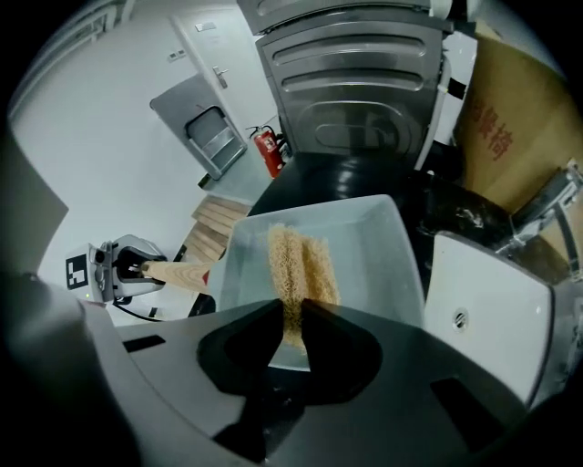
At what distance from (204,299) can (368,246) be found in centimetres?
24.2

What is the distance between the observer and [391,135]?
330 millimetres

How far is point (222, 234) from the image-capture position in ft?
3.918

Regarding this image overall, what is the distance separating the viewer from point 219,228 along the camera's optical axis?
4.081 ft

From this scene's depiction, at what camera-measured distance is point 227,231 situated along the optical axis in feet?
3.912

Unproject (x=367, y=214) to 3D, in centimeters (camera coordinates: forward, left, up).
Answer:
(15.8, -9.2, 2.2)

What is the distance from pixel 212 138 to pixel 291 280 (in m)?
1.793

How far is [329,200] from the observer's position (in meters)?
0.203

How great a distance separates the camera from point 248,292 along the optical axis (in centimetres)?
16.4

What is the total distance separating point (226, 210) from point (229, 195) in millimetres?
155

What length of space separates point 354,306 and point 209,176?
6.537 feet

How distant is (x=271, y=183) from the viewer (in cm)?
25.8

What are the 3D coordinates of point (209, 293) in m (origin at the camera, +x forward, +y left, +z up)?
(0.139, 0.099, -0.071)

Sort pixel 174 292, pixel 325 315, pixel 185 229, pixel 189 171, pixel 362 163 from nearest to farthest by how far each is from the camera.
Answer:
pixel 325 315
pixel 362 163
pixel 174 292
pixel 189 171
pixel 185 229

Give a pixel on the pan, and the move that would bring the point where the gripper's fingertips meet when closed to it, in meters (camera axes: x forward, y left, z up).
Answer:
[364,246], offset (0.045, -0.091, 0.037)

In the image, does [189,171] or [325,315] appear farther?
[189,171]

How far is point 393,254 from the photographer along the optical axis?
0.386 feet

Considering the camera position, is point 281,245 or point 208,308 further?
point 208,308
